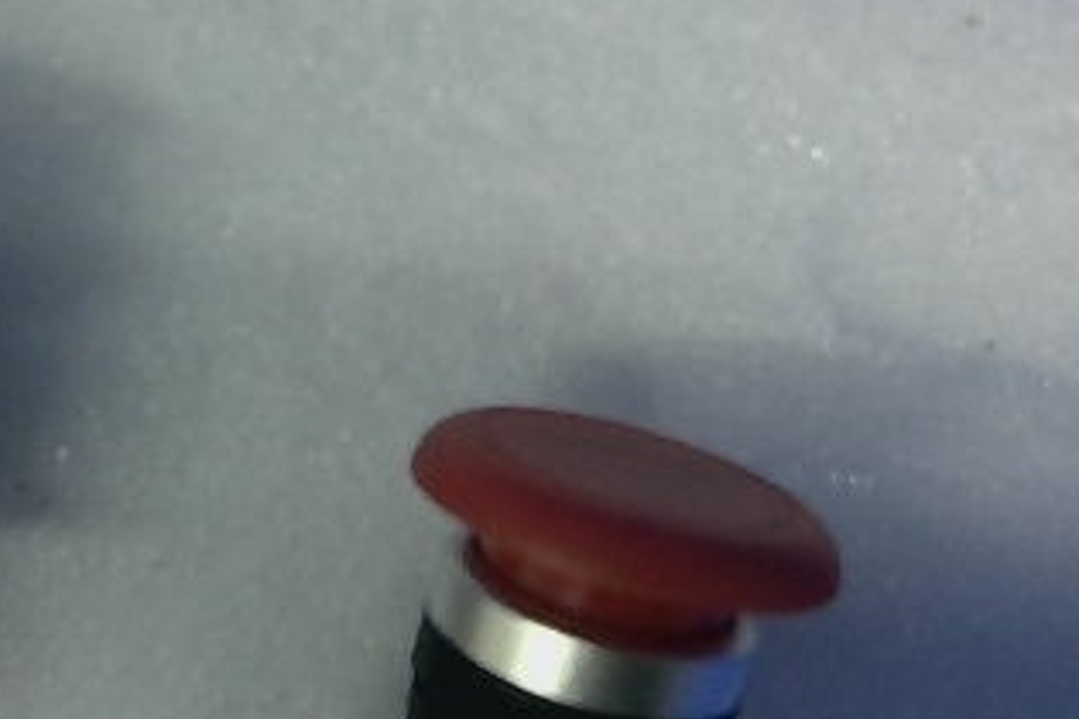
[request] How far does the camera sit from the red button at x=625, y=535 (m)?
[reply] Approx. 0.134m.
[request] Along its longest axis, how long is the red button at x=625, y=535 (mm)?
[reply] Approx. 37mm.
